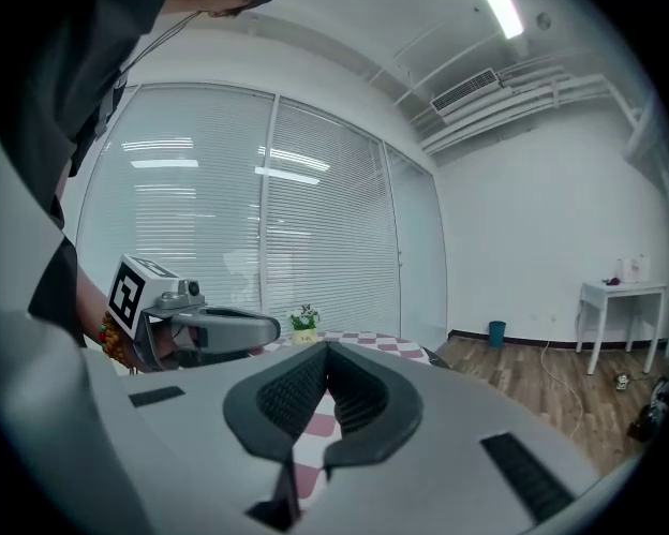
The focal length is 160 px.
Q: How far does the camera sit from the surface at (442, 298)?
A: About 183.2 cm
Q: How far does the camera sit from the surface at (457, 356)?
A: About 147.1 cm
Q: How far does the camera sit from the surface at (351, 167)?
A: About 116.0 cm
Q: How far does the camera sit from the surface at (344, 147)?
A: About 114.4 cm
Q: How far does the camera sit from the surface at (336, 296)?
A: About 101.9 cm
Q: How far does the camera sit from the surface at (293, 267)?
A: About 88.4 cm
